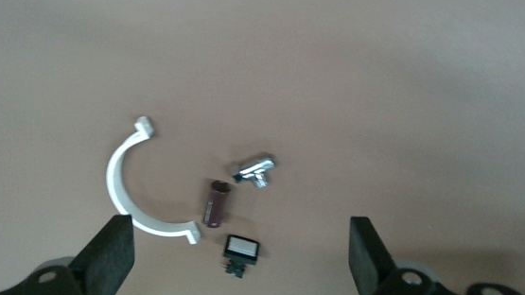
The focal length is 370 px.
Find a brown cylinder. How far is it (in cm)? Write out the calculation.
Location: (219, 188)
Edge pixels: (212, 226), (221, 180)
Span in pixels = sqrt((221 - 212)^2 + (226 - 180)^2) = 47 px
Actual span ≈ 6.6 cm
Distance = focal length * actual span / span in pixels = 370 * 6.6 / 47 = 52.0 cm
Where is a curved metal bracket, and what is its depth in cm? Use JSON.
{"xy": [123, 202], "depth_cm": 53.3}
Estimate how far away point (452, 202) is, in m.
0.511
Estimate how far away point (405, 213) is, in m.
0.520
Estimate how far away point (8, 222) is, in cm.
57.6
